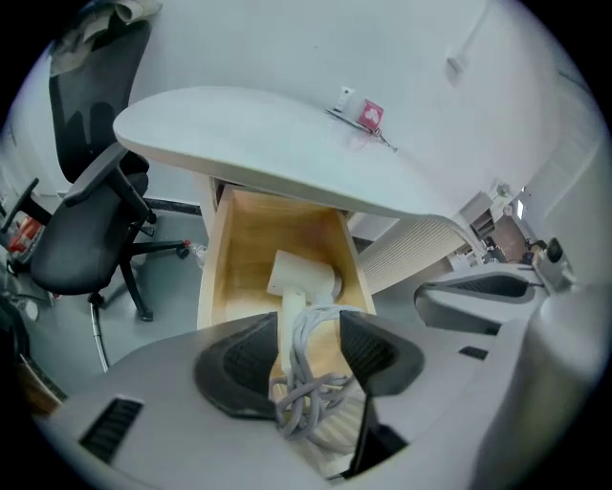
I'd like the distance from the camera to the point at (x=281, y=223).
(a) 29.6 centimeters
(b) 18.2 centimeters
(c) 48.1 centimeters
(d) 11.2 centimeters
(a)
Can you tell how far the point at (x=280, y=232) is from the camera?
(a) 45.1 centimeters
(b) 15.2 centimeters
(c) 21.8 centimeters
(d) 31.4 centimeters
(d)
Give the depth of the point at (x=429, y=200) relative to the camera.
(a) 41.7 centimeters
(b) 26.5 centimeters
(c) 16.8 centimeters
(c)
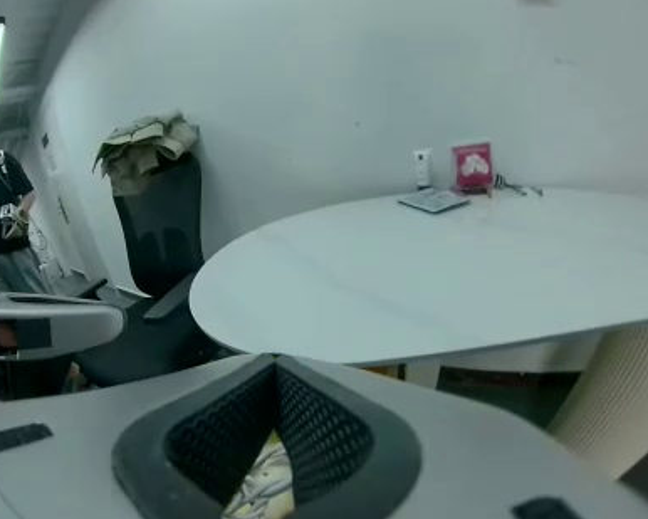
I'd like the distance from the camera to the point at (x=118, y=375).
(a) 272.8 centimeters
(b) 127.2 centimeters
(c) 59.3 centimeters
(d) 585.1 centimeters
(c)
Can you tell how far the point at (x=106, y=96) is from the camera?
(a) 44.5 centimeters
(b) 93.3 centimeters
(b)
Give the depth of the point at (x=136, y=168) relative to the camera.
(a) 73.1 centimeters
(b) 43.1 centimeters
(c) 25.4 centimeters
(a)
